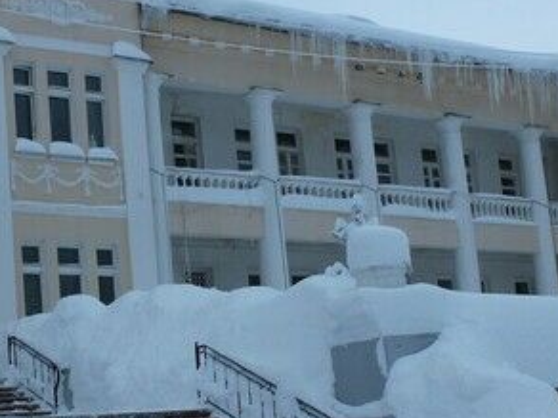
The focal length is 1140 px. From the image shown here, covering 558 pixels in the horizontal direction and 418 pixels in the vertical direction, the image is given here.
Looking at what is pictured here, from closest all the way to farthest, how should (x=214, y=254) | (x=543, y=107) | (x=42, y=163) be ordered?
(x=42, y=163)
(x=214, y=254)
(x=543, y=107)

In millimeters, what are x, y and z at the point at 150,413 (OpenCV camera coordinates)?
(-1625, 2581, 14290)

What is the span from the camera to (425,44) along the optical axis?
2999 centimetres

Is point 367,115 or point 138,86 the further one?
point 367,115

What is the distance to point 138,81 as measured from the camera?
24534mm

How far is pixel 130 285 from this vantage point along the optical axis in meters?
23.1

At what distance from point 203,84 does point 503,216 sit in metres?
9.96

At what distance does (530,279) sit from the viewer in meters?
34.3

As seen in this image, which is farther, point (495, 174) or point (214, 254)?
point (495, 174)

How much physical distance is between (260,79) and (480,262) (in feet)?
30.5

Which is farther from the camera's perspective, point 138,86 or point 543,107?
point 543,107

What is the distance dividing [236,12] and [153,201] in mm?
5425

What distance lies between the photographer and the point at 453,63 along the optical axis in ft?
101

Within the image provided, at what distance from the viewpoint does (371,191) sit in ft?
94.4

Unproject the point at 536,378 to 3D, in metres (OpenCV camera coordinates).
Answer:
(3.05, 2.04, 14.08)

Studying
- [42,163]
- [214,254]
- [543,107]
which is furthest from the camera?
[543,107]

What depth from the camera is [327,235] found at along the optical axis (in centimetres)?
2778

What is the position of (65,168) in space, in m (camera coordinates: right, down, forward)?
(-4.35, -0.82, 23.08)

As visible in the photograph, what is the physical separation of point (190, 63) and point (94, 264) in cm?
588

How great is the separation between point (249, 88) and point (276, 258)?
417 cm

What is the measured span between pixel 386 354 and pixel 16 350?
676 centimetres

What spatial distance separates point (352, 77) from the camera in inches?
1157

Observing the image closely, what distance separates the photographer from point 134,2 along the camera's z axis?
979 inches
